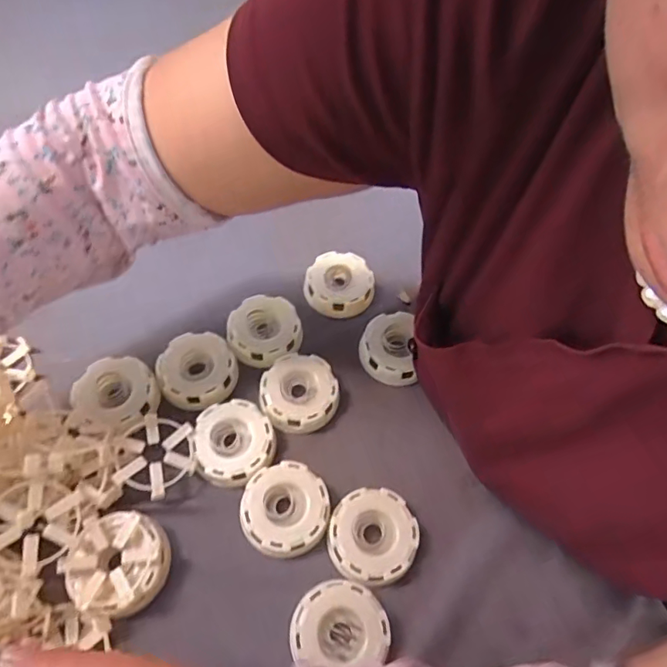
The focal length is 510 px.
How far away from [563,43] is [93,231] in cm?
27.5

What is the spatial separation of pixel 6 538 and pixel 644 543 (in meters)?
0.38

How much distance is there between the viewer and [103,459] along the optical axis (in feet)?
1.23

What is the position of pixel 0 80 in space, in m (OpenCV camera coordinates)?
(-0.479, -0.363, 0.739)

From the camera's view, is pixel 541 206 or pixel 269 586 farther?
pixel 269 586

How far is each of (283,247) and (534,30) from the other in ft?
1.05

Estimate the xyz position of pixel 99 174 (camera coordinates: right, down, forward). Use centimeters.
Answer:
(-13.6, -9.2, 29.9)

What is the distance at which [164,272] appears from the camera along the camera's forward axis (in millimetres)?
459

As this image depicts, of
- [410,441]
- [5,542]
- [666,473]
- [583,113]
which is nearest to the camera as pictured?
[583,113]

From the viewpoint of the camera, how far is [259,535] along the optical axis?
37.1 centimetres

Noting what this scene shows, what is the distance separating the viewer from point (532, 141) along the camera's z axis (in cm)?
23.2

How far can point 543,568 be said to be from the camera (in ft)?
1.24

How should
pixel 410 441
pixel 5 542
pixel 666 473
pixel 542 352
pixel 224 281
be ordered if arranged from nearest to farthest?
pixel 666 473 < pixel 542 352 < pixel 5 542 < pixel 410 441 < pixel 224 281

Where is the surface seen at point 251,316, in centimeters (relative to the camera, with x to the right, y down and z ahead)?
(-7.4, -1.5, 46.1)

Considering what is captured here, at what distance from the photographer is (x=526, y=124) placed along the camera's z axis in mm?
227

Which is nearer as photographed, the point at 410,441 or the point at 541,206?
the point at 541,206

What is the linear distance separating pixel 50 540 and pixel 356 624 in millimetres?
212

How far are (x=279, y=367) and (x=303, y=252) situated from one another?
12.5 cm

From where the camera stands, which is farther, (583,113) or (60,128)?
(60,128)

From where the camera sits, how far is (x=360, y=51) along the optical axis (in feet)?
0.75

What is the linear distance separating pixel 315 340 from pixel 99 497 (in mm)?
216

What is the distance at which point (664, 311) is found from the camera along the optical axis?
22.9 cm

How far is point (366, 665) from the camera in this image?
0.33 m
